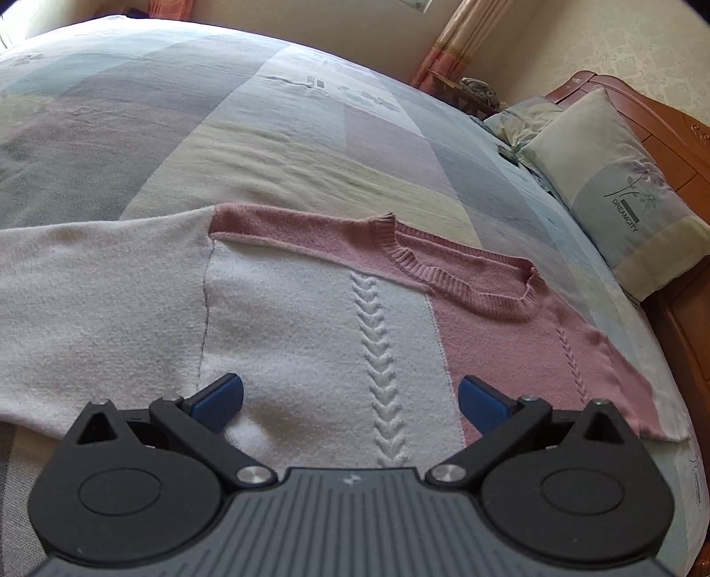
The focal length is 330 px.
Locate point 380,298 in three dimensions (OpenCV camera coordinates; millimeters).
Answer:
(21, -1, 241)

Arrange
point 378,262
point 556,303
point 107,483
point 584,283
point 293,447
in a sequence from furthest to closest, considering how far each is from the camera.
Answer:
point 584,283 > point 556,303 > point 378,262 > point 293,447 > point 107,483

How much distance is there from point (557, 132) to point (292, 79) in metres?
0.832

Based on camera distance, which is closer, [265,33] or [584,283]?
[584,283]

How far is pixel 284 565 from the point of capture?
3.8 centimetres

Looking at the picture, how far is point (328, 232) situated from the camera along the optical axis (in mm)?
260

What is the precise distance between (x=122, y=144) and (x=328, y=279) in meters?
0.239

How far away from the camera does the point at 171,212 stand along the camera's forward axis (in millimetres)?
206

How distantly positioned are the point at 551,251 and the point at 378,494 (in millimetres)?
560

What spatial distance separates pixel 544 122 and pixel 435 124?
70.6cm

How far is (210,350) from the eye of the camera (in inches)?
6.16

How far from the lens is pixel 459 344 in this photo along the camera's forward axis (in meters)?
0.245

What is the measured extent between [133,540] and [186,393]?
11.0 cm

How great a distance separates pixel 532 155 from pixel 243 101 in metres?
0.981

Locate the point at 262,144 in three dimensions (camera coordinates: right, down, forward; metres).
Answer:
(-0.095, -0.165, 0.317)

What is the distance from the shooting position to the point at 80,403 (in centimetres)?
10.9

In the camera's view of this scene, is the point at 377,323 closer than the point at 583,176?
Yes

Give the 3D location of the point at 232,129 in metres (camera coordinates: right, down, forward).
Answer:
(-0.131, -0.188, 0.315)

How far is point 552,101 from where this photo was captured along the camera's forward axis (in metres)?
1.137

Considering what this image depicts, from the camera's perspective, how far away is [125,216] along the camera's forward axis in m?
0.187

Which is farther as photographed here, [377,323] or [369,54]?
[369,54]

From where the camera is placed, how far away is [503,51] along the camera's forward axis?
1659 mm

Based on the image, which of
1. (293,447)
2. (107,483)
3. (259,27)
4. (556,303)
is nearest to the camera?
(107,483)
